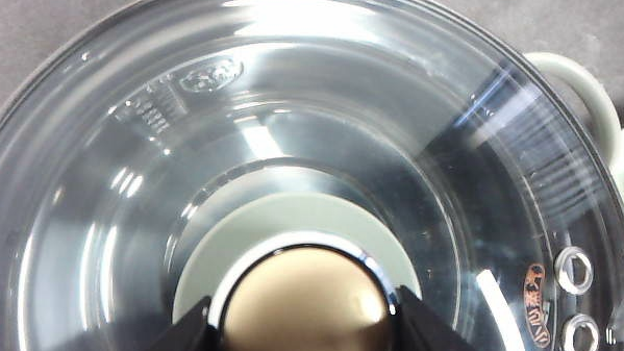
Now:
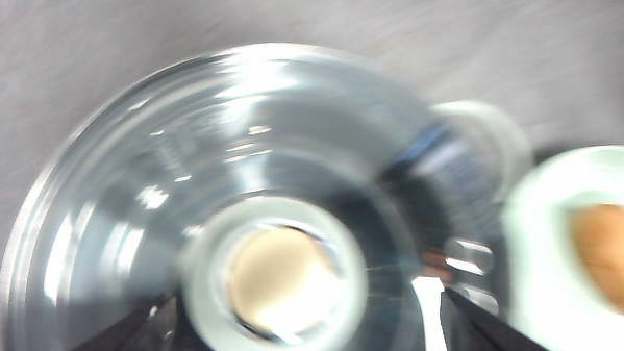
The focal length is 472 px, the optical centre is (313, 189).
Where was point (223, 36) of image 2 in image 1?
out of view
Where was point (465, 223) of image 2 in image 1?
[549, 221]
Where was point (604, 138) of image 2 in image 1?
out of view
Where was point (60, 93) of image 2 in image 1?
[24, 32]
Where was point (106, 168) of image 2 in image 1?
[62, 143]
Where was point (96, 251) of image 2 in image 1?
[60, 248]
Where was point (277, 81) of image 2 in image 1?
[296, 21]
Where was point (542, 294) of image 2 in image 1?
hidden
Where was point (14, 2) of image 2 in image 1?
out of view
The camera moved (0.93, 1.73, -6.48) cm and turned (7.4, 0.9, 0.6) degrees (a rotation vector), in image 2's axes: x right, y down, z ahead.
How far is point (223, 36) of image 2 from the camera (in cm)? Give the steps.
Match in image 1: out of view, so can't triangulate
Depth by eye ≈ 40.2 cm
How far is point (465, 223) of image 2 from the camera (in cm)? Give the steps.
Match in image 1: (549, 221)
Lens distortion: small
With the camera's turn undone = (549, 221) rotated by (-7.4, -0.9, -0.6) degrees = (544, 280)
Disparity in x = 544 - 465 = 79 px
Pixels from centre = 544 - 313 = 231 px
Depth = (focal length × move right - pixels from centre × move ahead) / disparity = (472 × 0.93 - 231 × (-6.48)) / 79 = (438.96 - (-1496.88)) / 79 = 1935.84 / 79 = 24.5 cm
